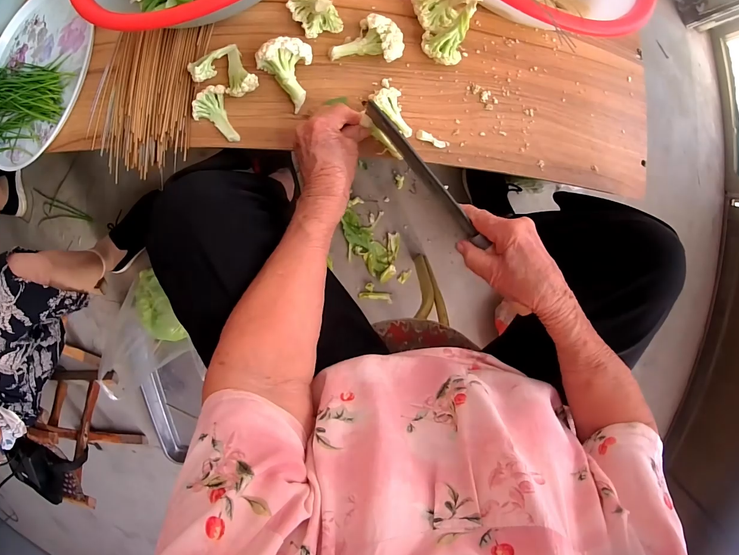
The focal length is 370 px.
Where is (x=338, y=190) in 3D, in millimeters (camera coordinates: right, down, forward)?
(-30, -84, 348)

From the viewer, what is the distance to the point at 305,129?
343 mm

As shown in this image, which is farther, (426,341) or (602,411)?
(426,341)

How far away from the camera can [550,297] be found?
299mm

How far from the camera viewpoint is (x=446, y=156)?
0.428m

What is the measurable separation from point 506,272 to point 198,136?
0.397 meters

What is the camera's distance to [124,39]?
14.42 inches

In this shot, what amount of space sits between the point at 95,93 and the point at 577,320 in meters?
0.690

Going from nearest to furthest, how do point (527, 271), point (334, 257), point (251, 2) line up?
point (527, 271)
point (251, 2)
point (334, 257)

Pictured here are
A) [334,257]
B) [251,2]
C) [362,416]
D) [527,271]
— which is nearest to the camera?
[362,416]

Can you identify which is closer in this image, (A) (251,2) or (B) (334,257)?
(A) (251,2)

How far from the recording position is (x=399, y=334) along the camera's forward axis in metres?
0.493

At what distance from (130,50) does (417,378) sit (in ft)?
1.864

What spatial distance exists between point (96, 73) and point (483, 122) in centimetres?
58.0

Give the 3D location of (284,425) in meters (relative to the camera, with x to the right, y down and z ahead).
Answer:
(-0.059, 0.106, 0.241)

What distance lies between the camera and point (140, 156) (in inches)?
15.92

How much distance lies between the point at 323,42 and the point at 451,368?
0.403m

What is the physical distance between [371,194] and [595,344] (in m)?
0.535

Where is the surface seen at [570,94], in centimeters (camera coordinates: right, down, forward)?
(28.6, -24.8, 41.0)

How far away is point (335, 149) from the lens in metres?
0.346

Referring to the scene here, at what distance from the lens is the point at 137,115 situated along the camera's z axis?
1.271 feet

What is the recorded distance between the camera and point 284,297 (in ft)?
0.992
